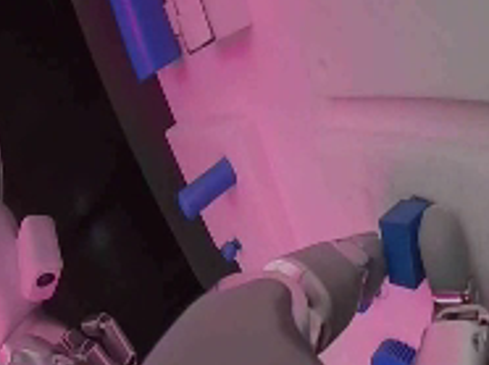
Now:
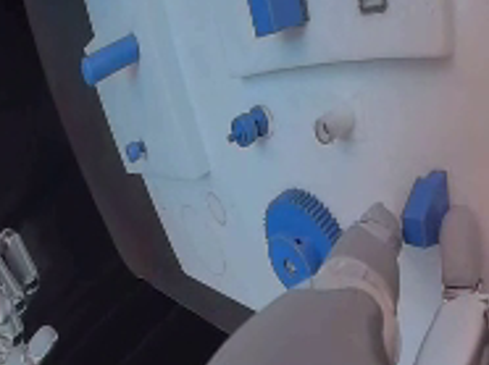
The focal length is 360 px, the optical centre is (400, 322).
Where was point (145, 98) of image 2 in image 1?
[243, 212]
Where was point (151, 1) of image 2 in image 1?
[246, 135]
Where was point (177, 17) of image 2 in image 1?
[278, 157]
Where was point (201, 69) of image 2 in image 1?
[307, 213]
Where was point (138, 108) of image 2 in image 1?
[233, 214]
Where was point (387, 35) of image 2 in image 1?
out of view
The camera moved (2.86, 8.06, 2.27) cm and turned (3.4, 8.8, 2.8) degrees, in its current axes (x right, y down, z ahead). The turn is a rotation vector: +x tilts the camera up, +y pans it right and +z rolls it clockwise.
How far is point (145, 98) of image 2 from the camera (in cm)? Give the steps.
Match in image 1: (243, 212)
Lens distortion: too large to triangulate
Depth by eye: about 18.9 cm
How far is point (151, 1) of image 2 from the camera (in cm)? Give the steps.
Match in image 1: (246, 135)
Lens distortion: too large to triangulate
Depth by eye: about 14.5 cm
